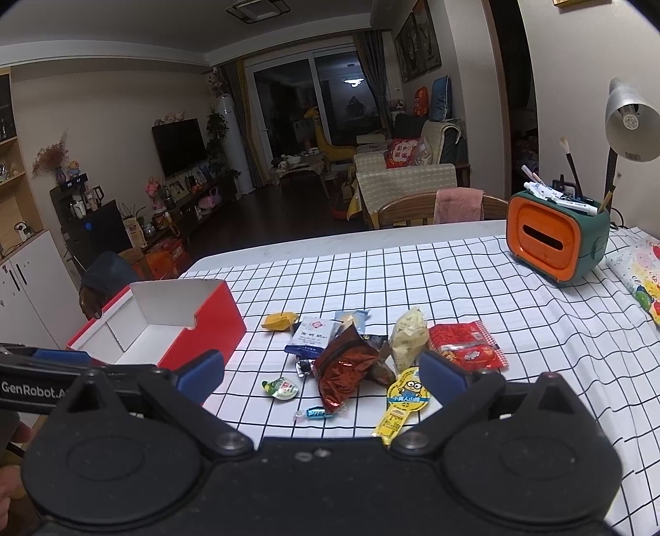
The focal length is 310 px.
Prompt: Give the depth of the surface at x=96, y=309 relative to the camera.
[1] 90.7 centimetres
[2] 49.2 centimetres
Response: 1

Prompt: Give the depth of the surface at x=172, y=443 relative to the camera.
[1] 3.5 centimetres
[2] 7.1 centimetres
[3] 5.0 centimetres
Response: 3

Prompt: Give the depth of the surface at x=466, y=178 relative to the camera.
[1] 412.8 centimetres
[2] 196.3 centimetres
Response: 2

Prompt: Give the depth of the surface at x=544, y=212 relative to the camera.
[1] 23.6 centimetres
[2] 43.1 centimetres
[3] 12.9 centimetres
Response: 2

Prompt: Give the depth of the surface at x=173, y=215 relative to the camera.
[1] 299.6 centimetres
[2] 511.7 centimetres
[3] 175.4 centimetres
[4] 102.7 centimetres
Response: 1

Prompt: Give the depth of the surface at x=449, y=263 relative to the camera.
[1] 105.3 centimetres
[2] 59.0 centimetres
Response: 2

